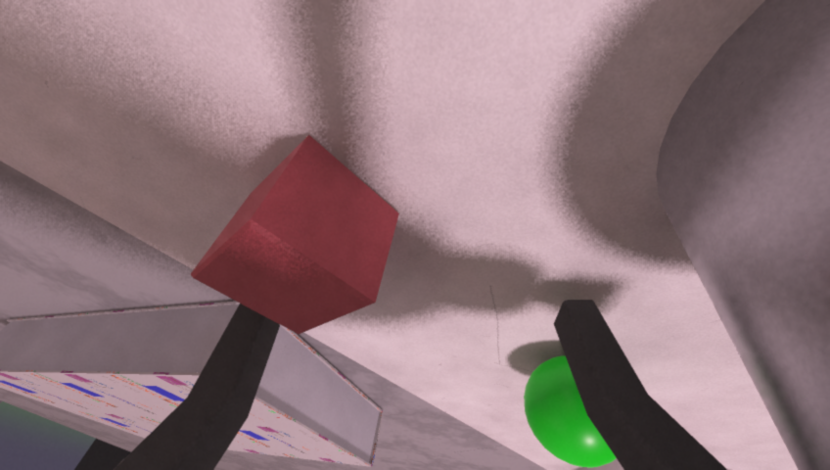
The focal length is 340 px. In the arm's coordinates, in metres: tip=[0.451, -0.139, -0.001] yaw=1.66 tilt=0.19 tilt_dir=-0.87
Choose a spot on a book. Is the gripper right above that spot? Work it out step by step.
Book: at (163, 365)
Going straight down, the gripper lands at: (423, 275)
Error right in the picture ≈ -0.107 m
Error up in the picture ≈ -0.046 m
Picture right, in the arm's axes = (cos(yaw), sin(yaw)) = (cos(1.66), sin(1.66)) = (-0.089, 0.996)
Picture up, in the arm's axes = (-sin(yaw), cos(yaw)) = (-0.996, -0.089)
Move = error right * picture right + error up * picture up = -0.107 * (-0.089, 0.996) + (-0.046) * (-0.996, -0.089) = (0.055, -0.102) m
Goal = tip + move = (0.451, -0.139) + (0.055, -0.102) = (0.506, -0.241) m
Length of the move = sqrt(0.055^2 + (-0.102)^2) = 0.116 m
Lined up (within 0.02 m)? 0.116 >= 0.02, so no
